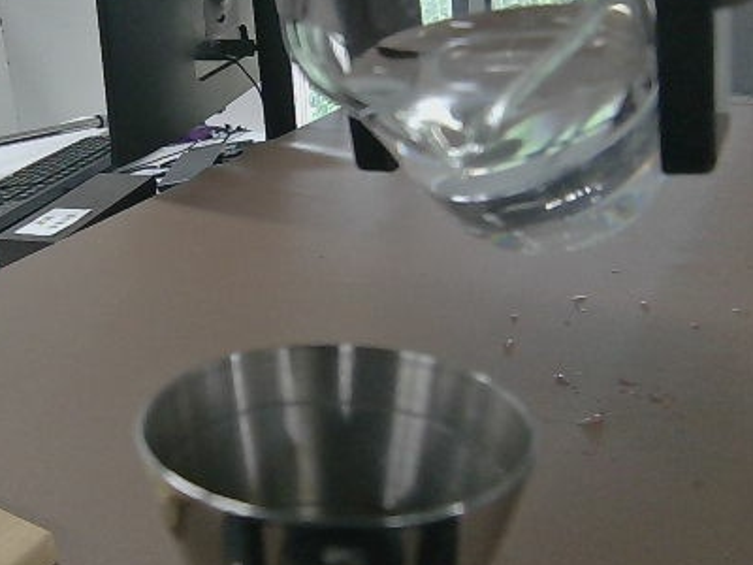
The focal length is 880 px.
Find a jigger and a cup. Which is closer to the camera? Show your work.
Jigger: pixel (339, 481), depth ≈ 24.0 cm
Cup: pixel (465, 0), depth ≈ 12.1 cm
Depths: 12.1 < 24.0
Answer: cup
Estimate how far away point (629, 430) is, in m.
0.456
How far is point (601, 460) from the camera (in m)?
0.435
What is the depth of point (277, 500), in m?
0.228
